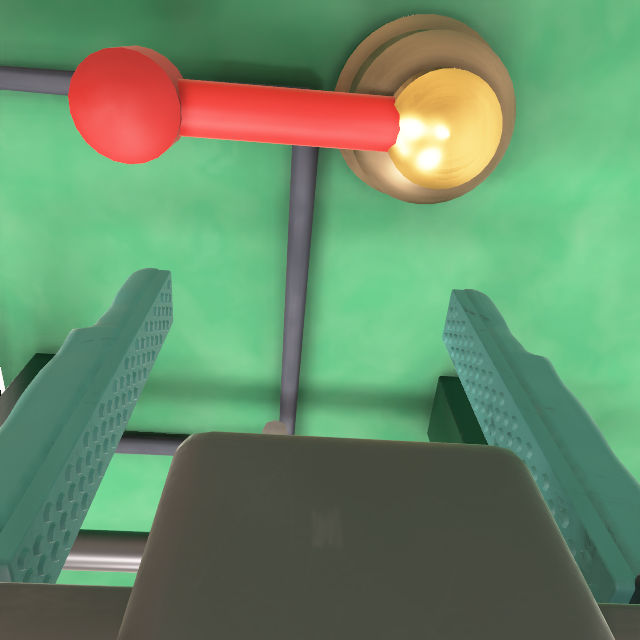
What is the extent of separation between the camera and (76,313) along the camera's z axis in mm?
433

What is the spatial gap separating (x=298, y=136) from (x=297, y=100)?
0.056 feet

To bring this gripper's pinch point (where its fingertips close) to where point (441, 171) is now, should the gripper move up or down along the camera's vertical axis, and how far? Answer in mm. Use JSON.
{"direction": "up", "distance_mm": 72}

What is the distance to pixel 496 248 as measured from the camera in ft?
1.365

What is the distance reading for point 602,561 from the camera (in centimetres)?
8.2

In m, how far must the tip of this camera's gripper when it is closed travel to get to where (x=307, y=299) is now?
0.263

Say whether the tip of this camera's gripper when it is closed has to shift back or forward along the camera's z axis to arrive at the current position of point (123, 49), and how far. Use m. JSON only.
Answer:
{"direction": "forward", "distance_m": 0.098}

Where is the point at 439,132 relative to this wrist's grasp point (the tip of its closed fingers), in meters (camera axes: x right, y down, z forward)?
(0.062, -0.089, 0.116)

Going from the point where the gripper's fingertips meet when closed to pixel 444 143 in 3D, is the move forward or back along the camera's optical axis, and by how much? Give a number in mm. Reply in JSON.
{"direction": "forward", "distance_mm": 118}

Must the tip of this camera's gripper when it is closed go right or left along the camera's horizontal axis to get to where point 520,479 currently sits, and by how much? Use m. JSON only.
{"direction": "right", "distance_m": 0.019}

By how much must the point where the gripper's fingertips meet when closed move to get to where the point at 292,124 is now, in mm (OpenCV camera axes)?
(-11, -94, 118)

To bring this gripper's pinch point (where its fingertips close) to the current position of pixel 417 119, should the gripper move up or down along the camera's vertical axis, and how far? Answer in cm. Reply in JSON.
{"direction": "up", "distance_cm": 9.5}

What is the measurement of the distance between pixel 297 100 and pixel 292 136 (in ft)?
0.057

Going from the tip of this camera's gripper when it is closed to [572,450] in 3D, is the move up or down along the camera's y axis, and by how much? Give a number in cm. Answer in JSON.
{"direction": "down", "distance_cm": 2.8}

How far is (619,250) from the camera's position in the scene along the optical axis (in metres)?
0.419

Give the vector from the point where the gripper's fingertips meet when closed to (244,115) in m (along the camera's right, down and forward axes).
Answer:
(-0.035, -0.097, 0.115)

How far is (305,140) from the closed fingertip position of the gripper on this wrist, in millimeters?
153

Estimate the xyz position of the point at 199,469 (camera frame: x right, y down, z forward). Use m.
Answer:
(-0.010, 0.012, 0.045)

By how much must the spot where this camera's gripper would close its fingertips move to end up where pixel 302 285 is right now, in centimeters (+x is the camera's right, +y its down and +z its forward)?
(-1.0, -2.0, 24.0)

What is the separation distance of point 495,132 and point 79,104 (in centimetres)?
20.5
